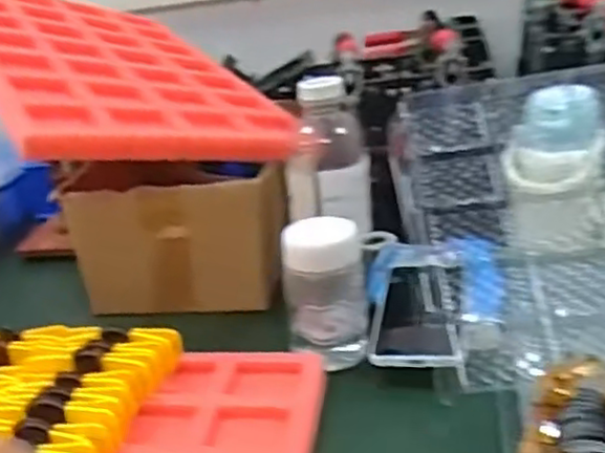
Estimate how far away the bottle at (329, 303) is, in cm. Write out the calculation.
Endpoints: (318, 217), (330, 372)
Real span ≈ 14.3 cm
Apparent span = √((330 − 318)² + (372 − 217)²) = 155 px
Focal length ≈ 720 px
Distance = focal length × real span ÷ apparent span = 720 × 14.3 ÷ 155 = 66.4 cm
